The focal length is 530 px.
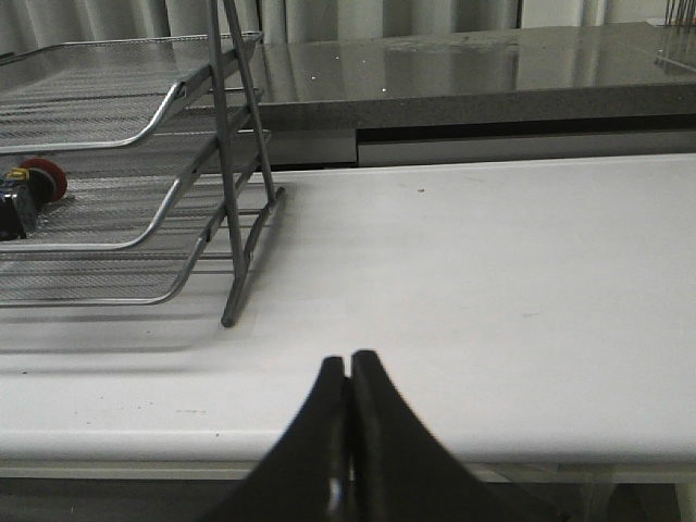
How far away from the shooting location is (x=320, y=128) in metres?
0.718

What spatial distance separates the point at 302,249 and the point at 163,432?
0.246 metres

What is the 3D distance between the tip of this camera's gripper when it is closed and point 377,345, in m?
0.299

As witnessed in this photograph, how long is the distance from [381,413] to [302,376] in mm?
309

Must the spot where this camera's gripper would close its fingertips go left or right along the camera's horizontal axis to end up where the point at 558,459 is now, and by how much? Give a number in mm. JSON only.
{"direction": "right", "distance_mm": 126}

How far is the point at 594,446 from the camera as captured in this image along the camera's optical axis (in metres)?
0.321

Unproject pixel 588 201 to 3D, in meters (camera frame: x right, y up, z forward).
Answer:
(0.275, 0.053, 0.607)

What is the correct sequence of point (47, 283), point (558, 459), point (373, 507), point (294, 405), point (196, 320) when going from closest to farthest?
point (373, 507) < point (558, 459) < point (294, 405) < point (196, 320) < point (47, 283)

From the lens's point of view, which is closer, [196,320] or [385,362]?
[385,362]

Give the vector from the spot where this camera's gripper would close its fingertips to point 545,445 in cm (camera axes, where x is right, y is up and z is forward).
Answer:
(11.7, -8.6, 20.7)

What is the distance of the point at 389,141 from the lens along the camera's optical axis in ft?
2.448

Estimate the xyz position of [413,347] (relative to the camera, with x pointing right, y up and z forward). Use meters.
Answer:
(0.052, -0.075, 0.406)

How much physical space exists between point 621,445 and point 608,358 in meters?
0.077

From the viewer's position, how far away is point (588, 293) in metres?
0.453

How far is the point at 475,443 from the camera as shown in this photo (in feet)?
1.078

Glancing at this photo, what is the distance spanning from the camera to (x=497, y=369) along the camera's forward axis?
38.0 cm

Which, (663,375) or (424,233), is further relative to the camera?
(424,233)

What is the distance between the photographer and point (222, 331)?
0.438 meters

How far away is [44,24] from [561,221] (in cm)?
127.8

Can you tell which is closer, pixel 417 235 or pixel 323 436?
pixel 323 436

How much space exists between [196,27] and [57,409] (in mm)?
1090

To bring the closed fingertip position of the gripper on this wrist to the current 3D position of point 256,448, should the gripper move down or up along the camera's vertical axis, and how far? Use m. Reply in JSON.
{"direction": "down", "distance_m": 0.095}

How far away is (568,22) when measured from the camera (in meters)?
1.159

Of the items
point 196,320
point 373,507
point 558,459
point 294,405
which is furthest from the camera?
point 196,320

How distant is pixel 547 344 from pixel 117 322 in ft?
1.140

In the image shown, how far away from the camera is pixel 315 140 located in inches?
28.64

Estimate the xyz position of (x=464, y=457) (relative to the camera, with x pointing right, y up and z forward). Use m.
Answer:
(0.073, -0.127, 0.328)
